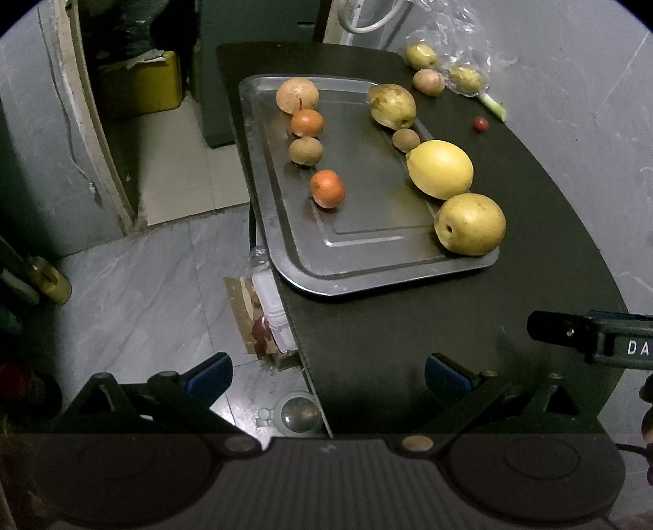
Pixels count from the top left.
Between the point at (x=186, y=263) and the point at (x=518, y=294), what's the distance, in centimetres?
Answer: Estimated: 103.2 cm.
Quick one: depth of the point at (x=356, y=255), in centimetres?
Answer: About 22.8 cm.
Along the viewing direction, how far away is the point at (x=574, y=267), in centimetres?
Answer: Estimated at 29.8 cm.
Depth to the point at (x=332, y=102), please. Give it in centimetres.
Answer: It's roughly 32.8 cm from the lens.
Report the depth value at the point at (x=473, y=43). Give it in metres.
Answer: Approximately 0.376 m.
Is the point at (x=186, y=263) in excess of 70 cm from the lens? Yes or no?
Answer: yes
